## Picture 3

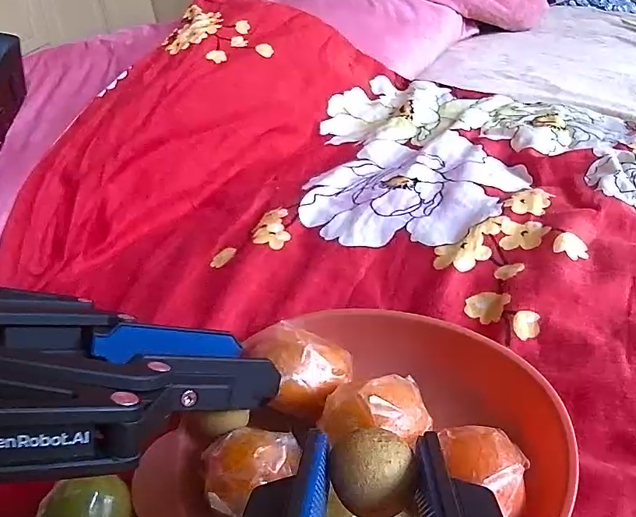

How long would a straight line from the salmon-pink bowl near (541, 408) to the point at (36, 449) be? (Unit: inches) 6.1
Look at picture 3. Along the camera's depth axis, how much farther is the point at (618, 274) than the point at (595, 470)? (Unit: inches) 2.6
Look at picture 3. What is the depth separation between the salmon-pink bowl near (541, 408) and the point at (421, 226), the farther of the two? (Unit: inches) 4.8
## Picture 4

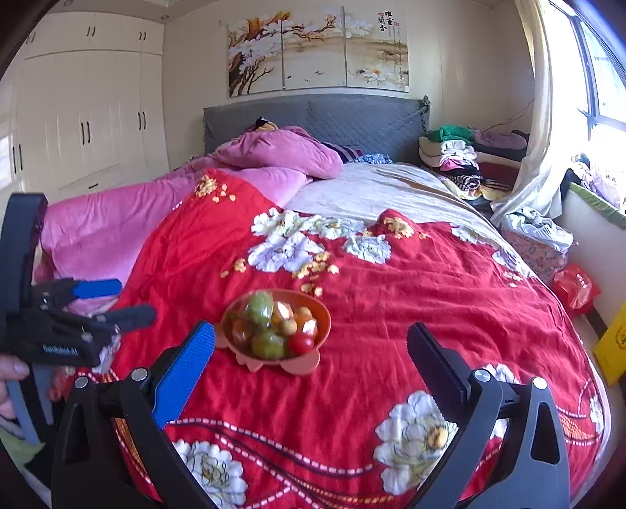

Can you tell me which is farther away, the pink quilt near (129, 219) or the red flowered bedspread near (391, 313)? pink quilt
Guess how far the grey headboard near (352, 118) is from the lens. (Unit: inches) 70.8
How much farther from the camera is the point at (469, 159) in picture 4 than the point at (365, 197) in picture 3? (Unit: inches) 39.4
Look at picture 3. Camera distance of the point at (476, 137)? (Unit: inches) 14.9
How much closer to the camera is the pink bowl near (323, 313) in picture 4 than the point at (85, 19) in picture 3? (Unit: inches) 70.5
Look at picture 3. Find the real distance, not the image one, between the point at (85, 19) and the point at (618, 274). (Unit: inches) 107.0
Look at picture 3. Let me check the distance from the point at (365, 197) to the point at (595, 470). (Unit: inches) 8.7
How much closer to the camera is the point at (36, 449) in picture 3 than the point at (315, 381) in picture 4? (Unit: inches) 6.3
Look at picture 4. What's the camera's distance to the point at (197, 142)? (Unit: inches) 88.8
